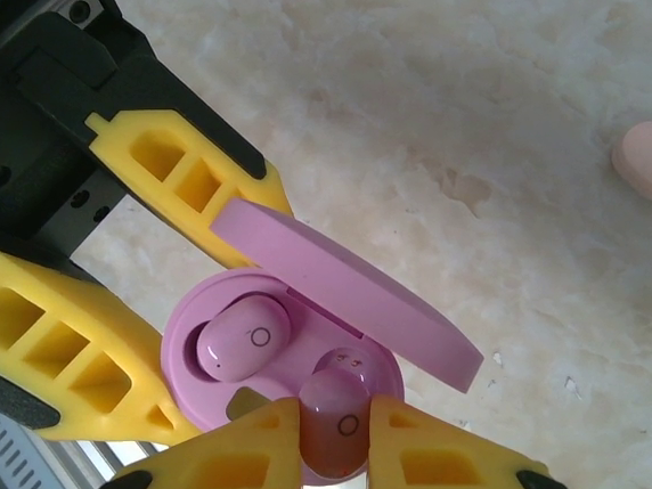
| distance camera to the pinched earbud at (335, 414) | 8.5 cm |
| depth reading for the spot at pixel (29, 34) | 9.8 cm |
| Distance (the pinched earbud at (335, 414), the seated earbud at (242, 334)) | 2.6 cm |
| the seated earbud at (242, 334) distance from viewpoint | 9.5 cm |
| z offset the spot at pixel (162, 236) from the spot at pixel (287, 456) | 32.4 cm |
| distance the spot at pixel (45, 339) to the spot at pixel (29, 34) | 6.6 cm |
